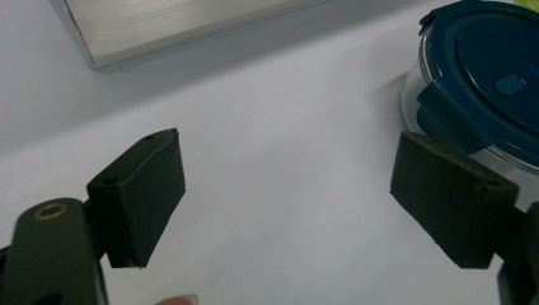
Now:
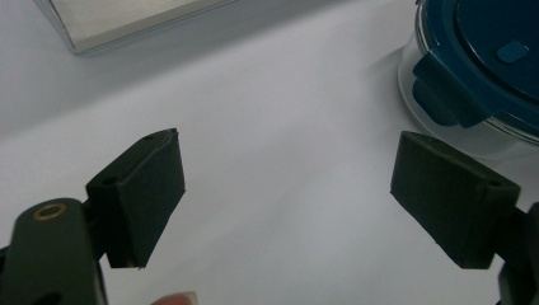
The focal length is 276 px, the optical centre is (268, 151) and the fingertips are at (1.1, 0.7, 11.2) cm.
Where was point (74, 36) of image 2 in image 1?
[94, 52]
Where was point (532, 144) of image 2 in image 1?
[529, 172]
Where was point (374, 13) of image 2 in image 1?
[379, 39]
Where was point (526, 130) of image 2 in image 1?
[526, 159]
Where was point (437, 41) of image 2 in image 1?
[440, 71]
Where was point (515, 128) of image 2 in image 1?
[514, 157]
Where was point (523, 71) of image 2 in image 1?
[520, 103]
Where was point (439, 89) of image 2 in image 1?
[442, 116]
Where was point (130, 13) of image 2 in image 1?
[148, 32]
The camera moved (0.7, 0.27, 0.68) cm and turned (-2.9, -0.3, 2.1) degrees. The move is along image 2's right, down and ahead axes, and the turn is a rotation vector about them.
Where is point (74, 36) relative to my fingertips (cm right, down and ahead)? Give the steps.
Match in image 1: (94, 52)
Lens distortion: small
Corrected for the turn = (94, 52) rotated by (2.9, 0.3, -2.1) degrees = (89, 43)
Disparity in x = 89 - 74 = 15 px
Pixels from centre = 89 - 268 = -179 px
Depth = (focal length * move right - pixels from centre * move ahead) / disparity = (276 * 0.7 - (-179) * 0.68) / 15 = (193.2 - (-121.72)) / 15 = 314.92 / 15 = 21.0 cm
Right of the camera: about -14.9 cm
Down from the camera: about -8.9 cm
Offset = (right, down, depth) - fingertips = (-14.9, -8.9, 21.0) - (1.1, 0.7, 11.2) = (-16.0, -9.6, 9.8) cm
Is that point where the fingertips would close? no
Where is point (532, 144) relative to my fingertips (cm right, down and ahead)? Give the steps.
Match in image 1: (529, 172)
Lens distortion: small
Corrected for the turn = (529, 172) rotated by (2.9, 0.3, -2.1) degrees = (532, 148)
Disparity in y = 148 - 144 = 4 px, too small to triangulate
Depth by eye: about 15.0 cm
Right of the camera: about 14.5 cm
Down from the camera: about -0.4 cm
Offset = (right, down, depth) - fingertips = (14.5, -0.4, 15.0) - (1.1, 0.7, 11.2) = (13.4, -1.1, 3.8) cm
Is that point where the fingertips would close? no
